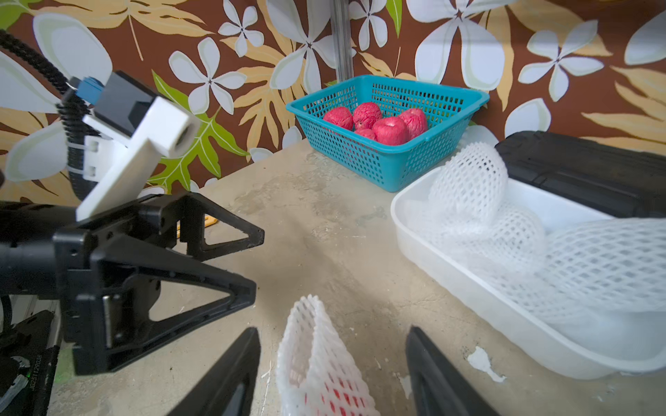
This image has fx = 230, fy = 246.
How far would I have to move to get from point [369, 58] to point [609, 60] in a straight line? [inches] Point [609, 60] lies at a distance from point [369, 58] of about 18.0 inches.
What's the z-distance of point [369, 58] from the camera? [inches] The distance from the camera to point [369, 58] is 24.7 inches.
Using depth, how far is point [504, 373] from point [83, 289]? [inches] Point [83, 289] lies at a distance from point [504, 373] of about 12.5 inches.
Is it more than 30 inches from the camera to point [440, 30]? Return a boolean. False
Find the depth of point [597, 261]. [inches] The distance from the camera to point [597, 261] comes out to 7.8 inches.
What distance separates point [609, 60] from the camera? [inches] The picture puts point [609, 60] at a depth of 12.3 inches.
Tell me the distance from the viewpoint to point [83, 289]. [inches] Along the camera's viewing axis, point [83, 289] is 4.5 inches out.
